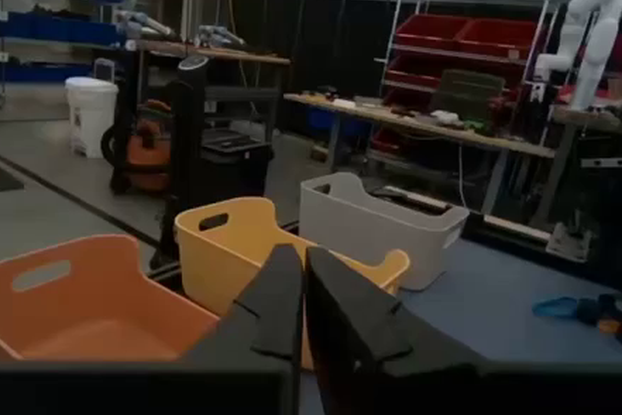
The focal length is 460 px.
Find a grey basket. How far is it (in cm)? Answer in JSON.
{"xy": [356, 223], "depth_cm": 55.0}
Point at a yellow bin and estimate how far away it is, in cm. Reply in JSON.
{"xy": [227, 230], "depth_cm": 51.1}
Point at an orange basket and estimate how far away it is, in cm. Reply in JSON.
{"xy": [61, 304], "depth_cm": 36.2}
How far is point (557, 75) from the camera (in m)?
2.360
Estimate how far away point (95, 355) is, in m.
0.355
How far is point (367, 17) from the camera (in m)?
3.957
